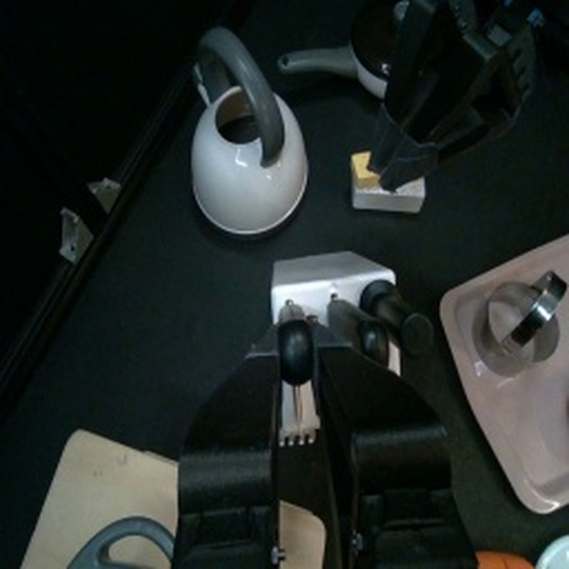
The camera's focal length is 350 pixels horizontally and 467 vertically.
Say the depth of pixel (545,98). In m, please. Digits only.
0.434
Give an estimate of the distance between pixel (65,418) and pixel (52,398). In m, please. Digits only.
0.022
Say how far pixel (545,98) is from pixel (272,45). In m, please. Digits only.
0.357
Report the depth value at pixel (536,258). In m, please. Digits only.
0.357
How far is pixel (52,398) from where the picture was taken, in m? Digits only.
0.329
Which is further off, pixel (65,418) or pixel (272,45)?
pixel (272,45)
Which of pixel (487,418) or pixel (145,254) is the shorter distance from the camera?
pixel (487,418)
